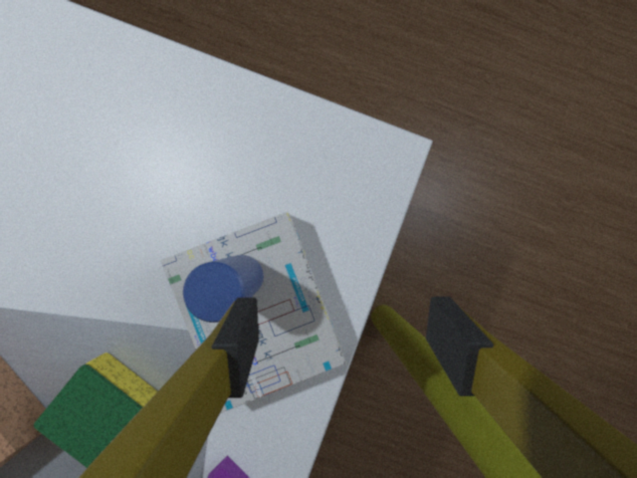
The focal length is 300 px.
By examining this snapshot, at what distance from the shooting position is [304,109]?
0.971ft

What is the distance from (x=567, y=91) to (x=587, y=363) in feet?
3.431

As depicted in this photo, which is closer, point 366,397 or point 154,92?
point 154,92

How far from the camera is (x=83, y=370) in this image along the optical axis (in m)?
0.258

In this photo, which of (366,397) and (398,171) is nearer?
(398,171)

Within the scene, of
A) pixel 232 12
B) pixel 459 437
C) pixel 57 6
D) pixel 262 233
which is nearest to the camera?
pixel 262 233

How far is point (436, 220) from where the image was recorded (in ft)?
3.716

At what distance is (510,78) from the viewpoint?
44.76 inches

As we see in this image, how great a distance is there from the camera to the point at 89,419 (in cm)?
25.8

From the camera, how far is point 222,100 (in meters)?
0.294

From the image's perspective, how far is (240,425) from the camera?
296 millimetres

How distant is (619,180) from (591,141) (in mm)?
184

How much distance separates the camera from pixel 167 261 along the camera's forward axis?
257 millimetres

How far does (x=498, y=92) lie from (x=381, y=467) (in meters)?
1.486

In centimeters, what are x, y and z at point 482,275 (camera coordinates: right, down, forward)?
(62.1, 13.8, 113.8)

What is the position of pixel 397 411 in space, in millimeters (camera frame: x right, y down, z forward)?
(299, 652, 1132)

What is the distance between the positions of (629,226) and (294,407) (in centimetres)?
150.4
